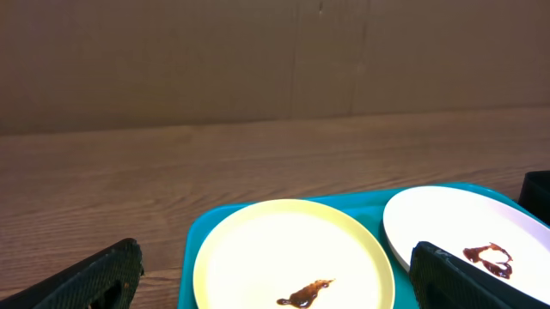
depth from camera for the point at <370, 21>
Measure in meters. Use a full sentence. From where the picture was taken, the point at <370, 21> is about 0.556 meters away.
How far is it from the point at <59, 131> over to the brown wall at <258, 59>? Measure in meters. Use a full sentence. The vector from the point at <59, 131> to the brown wall at <258, 59> has a length of 0.443 meters.
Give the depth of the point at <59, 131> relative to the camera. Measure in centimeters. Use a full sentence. From the viewpoint of this photo, the point at <59, 131> is 58.0 centimeters away.
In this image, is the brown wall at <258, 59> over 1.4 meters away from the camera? No
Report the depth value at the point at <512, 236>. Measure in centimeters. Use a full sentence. The point at <512, 236> lies at roughly 31.8 centimeters from the camera.
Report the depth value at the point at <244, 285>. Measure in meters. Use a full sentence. Along the camera's viewing axis, the point at <244, 285> is 0.265 meters out.
